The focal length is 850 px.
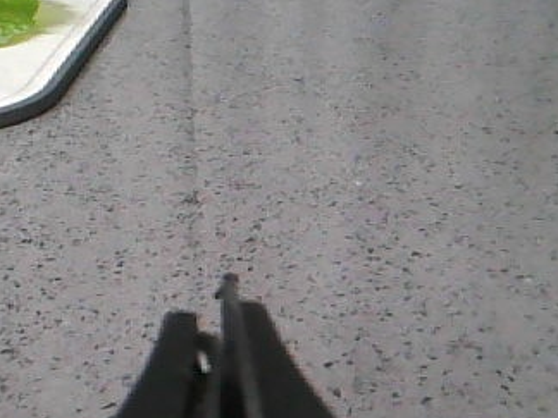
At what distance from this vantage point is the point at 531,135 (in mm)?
383

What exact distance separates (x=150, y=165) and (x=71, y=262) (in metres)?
0.074

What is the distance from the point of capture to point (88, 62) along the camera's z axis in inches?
17.99

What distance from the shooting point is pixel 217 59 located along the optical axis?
0.464 m

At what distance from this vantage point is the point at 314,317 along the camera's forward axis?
26.6 cm

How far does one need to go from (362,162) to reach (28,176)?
5.45 inches

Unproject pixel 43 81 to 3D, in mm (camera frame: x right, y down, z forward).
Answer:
(-116, -63, 409)

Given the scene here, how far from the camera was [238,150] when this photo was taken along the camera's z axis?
0.365 m

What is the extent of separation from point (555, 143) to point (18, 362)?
245mm

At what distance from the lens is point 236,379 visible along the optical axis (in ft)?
0.309

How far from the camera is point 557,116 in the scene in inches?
15.85

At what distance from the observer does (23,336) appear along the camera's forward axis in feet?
0.834

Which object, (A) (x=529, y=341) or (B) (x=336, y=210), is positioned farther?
(B) (x=336, y=210)

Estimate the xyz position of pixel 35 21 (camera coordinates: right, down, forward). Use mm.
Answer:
(-140, -107, 471)

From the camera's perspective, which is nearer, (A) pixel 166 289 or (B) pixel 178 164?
(A) pixel 166 289

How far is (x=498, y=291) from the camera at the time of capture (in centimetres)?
28.2

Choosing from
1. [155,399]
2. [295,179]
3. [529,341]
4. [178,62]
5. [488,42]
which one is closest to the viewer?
[155,399]

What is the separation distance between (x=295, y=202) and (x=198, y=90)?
121mm

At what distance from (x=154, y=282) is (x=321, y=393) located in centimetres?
7.1

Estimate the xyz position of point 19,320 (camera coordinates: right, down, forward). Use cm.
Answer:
(-8.0, 3.5, 26.1)

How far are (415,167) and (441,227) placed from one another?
46 mm

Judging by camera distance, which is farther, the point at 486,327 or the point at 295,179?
the point at 295,179

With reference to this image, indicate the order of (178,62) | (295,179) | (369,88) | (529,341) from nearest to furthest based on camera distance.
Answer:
1. (529,341)
2. (295,179)
3. (369,88)
4. (178,62)
